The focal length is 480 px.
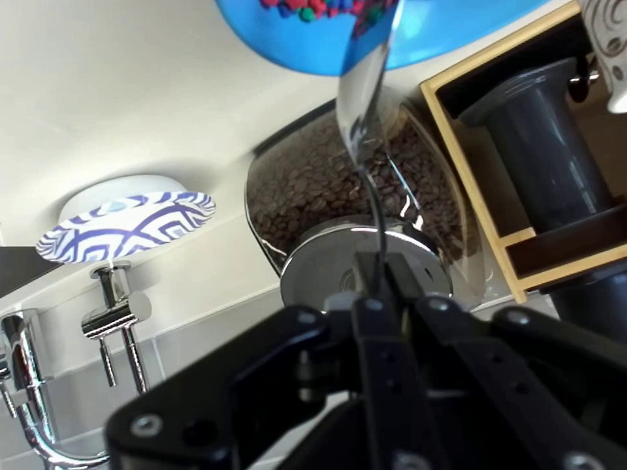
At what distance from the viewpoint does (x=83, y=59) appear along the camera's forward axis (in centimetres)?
23.4

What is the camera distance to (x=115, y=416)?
0.084 meters

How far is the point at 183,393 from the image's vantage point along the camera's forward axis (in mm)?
91

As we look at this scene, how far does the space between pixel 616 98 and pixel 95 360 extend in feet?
2.418

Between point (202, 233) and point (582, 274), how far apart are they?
0.445m

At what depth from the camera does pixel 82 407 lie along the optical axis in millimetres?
738

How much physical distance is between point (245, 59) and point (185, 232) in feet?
0.755

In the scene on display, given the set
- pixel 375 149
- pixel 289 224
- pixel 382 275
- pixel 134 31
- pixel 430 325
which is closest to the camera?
pixel 430 325

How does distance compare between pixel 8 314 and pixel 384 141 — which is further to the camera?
pixel 8 314

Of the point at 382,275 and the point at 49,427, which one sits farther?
the point at 49,427

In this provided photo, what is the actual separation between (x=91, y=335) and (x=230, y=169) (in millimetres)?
350

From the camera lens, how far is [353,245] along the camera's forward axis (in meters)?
0.339

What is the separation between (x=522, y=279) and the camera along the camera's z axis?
385 mm

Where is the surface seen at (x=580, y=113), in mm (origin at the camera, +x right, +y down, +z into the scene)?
(247, -113, 460)

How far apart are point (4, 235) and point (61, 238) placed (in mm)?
75

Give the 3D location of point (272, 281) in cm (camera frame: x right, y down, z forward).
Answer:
(-5.4, 6.0, 61.3)

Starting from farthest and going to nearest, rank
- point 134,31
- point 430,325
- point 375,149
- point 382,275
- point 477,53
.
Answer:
point 477,53 → point 375,149 → point 134,31 → point 382,275 → point 430,325

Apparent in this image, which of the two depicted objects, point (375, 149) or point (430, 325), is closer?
point (430, 325)

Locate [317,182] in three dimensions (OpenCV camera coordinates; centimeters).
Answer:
(0.3, -3.9, 35.2)

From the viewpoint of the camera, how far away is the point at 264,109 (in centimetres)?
36.2

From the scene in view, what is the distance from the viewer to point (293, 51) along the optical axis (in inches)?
7.14

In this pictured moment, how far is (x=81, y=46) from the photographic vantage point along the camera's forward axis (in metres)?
0.226

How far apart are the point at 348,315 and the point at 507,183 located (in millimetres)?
364
